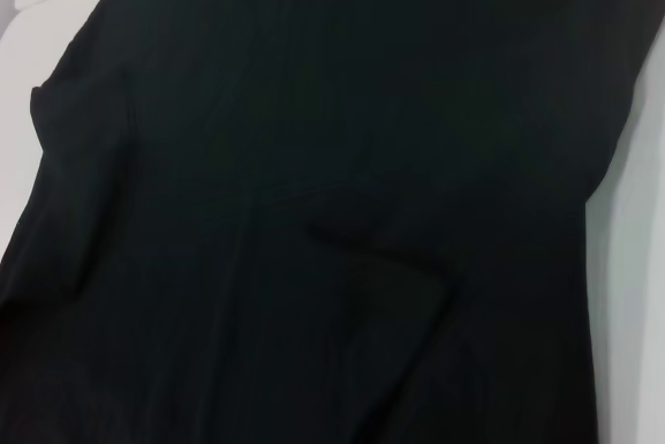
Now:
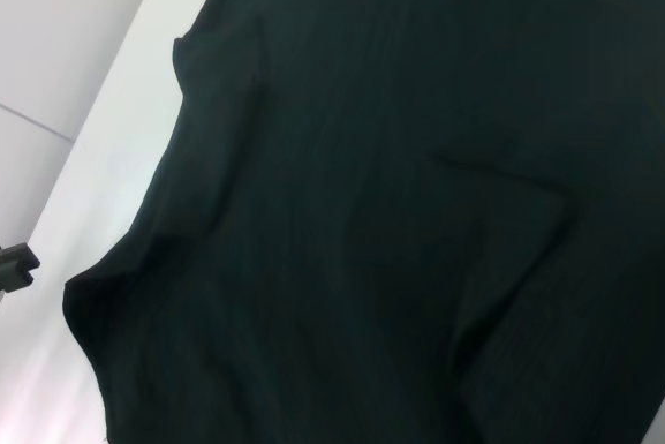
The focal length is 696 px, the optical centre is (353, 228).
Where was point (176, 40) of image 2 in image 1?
[34, 89]
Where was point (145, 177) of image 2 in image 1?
[1, 237]
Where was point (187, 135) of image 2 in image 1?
[46, 196]
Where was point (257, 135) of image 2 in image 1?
[122, 200]
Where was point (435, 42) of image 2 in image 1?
[302, 117]
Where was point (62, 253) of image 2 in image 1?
out of view
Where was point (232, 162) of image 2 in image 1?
[95, 228]
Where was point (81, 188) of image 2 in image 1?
out of view
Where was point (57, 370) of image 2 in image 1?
out of view
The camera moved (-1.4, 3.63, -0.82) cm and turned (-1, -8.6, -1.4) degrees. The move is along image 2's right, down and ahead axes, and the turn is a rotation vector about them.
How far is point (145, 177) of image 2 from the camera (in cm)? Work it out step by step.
Match in image 1: (1, 237)
Lens distortion: small
With the camera's turn undone = (1, 237) rotated by (1, 8.6, 1.4) degrees = (124, 218)
Parallax in y = 218 - 177 = 41 px
Pixels from centre = 218 - 228 = -10 px
Depth = (focal length × move down - pixels from centre × move ahead) / parallax = (696 × 3.63 - (-10) × (-0.82)) / 41 = (2526.48 - 8.2) / 41 = 2518.28 / 41 = 61.4 cm
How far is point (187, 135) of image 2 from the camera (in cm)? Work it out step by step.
Match in image 1: (46, 196)
Lens distortion: small
With the camera's turn undone = (46, 196) rotated by (1, 8.6, 1.4) degrees = (165, 180)
Parallax in y = 180 - 135 = 45 px
Pixels from centre = 180 - 228 = -48 px
Depth = (focal length × move down - pixels from centre × move ahead) / parallax = (696 × 3.63 - (-48) × (-0.82)) / 45 = (2526.48 - 39.36) / 45 = 2487.12 / 45 = 55.3 cm
